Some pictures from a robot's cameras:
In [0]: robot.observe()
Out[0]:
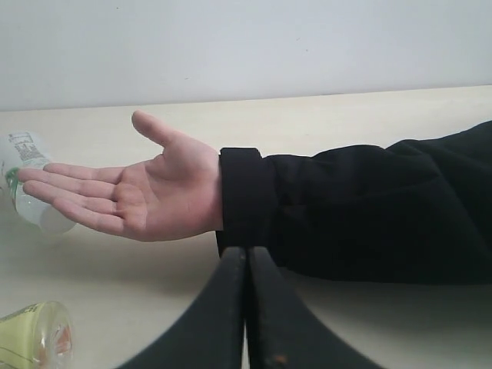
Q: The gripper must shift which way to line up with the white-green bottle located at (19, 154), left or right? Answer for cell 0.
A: left
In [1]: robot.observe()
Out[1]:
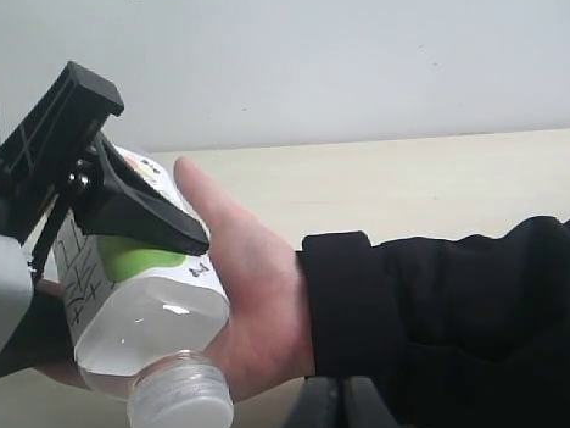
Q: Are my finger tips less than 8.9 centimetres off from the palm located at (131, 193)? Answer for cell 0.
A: nope
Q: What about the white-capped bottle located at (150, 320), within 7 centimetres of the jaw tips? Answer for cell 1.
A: nope
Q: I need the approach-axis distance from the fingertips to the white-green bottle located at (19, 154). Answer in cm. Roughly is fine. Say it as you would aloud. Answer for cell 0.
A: thirty-one centimetres
